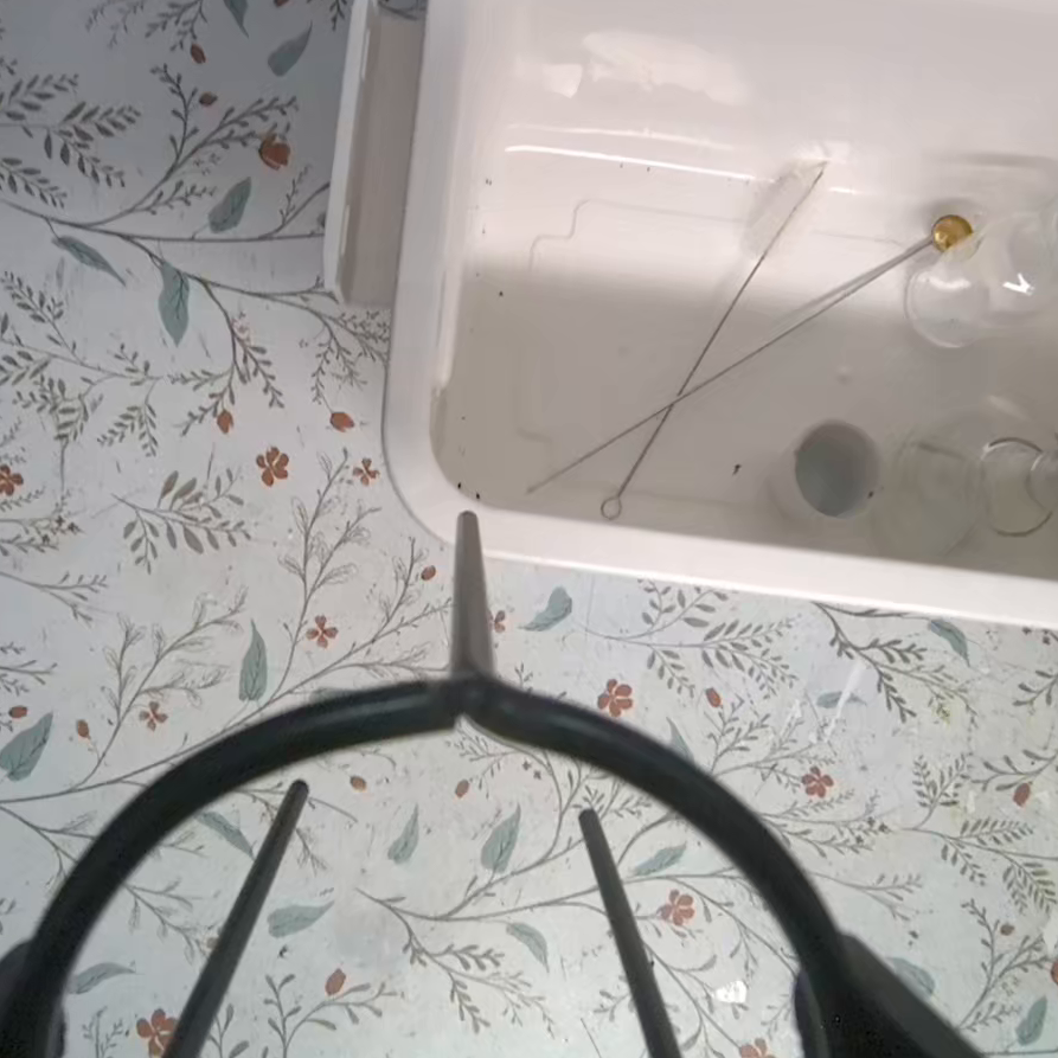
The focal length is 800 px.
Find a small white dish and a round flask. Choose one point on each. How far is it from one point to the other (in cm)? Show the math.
Small white dish: at (833, 469), depth: about 37.4 cm
Round flask: at (1001, 270), depth: about 37.1 cm
Offset in the image plane: about 11.6 cm
Depth offset = 37.4 - 37.1 = 0.3 cm
Total distance = sqrt(offset in the image plane^2 + depth offset^2) = sqrt(11.6^2 + 0.3^2) = 11.6 cm
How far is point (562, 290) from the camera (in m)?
0.403
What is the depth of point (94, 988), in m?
0.365
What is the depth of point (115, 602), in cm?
38.1
